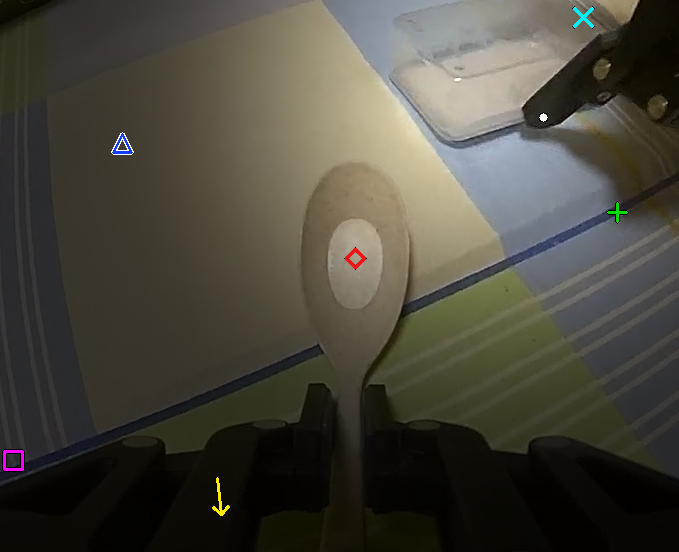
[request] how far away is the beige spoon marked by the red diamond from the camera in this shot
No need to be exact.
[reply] approx. 7in
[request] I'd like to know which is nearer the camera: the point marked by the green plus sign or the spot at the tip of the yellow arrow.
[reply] the spot at the tip of the yellow arrow
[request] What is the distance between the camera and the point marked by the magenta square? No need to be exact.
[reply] approx. 6in
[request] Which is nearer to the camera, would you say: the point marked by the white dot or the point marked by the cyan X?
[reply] the point marked by the white dot
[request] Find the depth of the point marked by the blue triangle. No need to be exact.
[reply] approx. 9in
